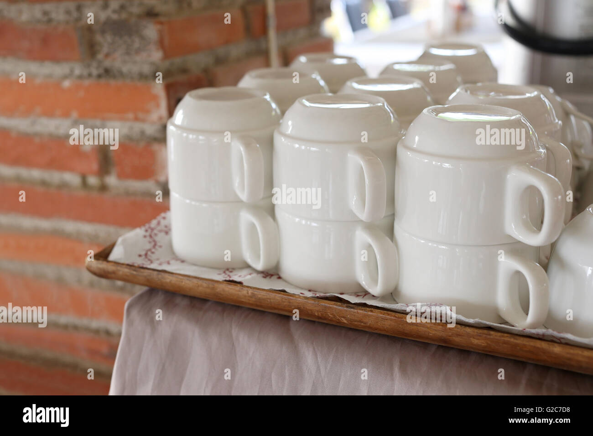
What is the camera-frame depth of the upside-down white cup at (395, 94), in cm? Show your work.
Edge pixels: (347, 80), (413, 120)
True size parallel to the image plane ≈ 7.6 cm
Apparent size = √((413 − 347)² + (120 − 80)²) = 77 px
Focal length ≈ 590 px
Distance from the camera = focal length × true size ÷ apparent size = 590 × 7.6 ÷ 77 = 58.2 cm
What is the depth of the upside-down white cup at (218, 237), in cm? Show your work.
Edge pixels: (170, 229), (278, 236)
True size parallel to the image plane ≈ 10.5 cm
Apparent size = √((278 − 170)² + (236 − 229)²) = 108 px
Distance from the camera = focal length × true size ÷ apparent size = 590 × 10.5 ÷ 108 = 57.4 cm
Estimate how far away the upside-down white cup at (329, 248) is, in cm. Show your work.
Edge pixels: (279, 249), (397, 264)
True size parallel to the image plane ≈ 10.5 cm
Apparent size = √((397 − 279)² + (264 − 249)²) = 119 px
Distance from the camera = focal length × true size ÷ apparent size = 590 × 10.5 ÷ 119 = 52.1 cm
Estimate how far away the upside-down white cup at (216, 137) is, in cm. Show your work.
Edge pixels: (223, 87), (223, 202)
True size parallel to the image plane ≈ 10.8 cm
Apparent size = 202 − 87 = 115 px
Distance from the camera = focal length × true size ÷ apparent size = 590 × 10.8 ÷ 115 = 55.4 cm
